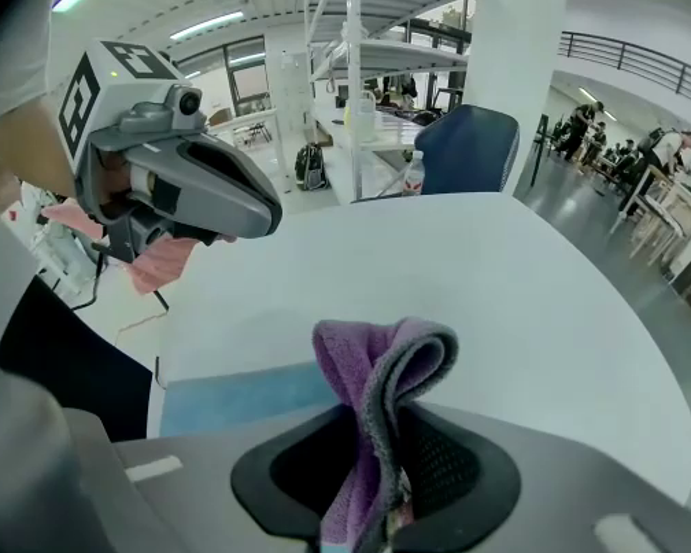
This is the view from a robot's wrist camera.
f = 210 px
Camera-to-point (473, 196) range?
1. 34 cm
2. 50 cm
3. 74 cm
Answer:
1
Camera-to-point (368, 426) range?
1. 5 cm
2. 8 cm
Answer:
2
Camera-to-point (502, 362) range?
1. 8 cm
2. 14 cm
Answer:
2
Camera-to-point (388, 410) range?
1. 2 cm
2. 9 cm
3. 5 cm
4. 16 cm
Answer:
2
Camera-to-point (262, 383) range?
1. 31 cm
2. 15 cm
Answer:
2
